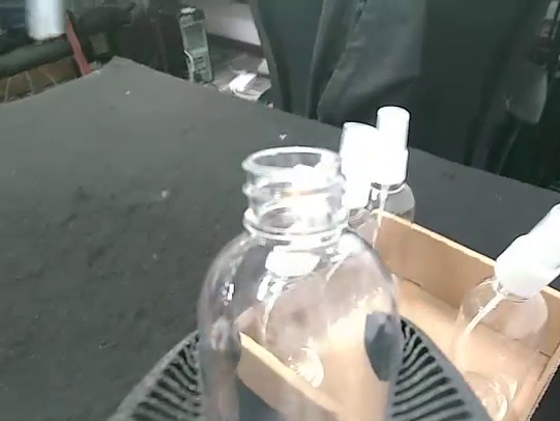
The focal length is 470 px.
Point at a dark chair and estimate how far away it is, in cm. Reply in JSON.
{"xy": [415, 62], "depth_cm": 66.3}
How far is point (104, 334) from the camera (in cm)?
31.1
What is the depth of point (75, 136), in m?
0.49
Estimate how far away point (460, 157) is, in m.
0.82
